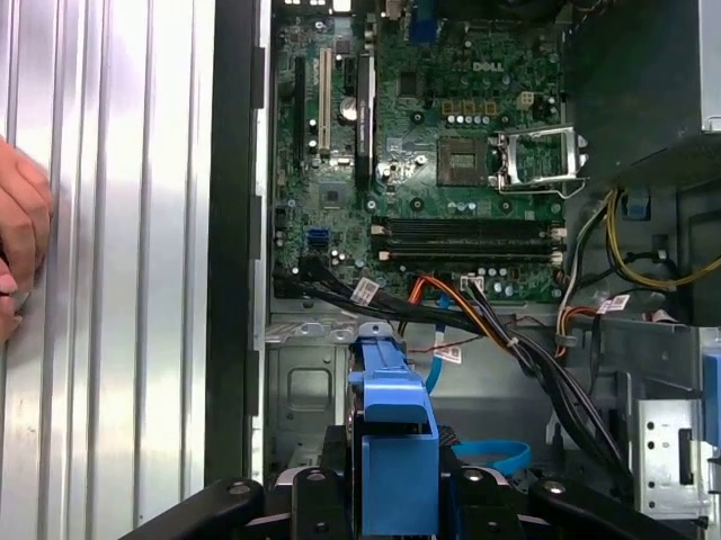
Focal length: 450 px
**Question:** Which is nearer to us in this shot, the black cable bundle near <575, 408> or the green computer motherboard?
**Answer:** black cable bundle

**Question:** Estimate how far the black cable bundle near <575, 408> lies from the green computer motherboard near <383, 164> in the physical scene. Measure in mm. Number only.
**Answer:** 234

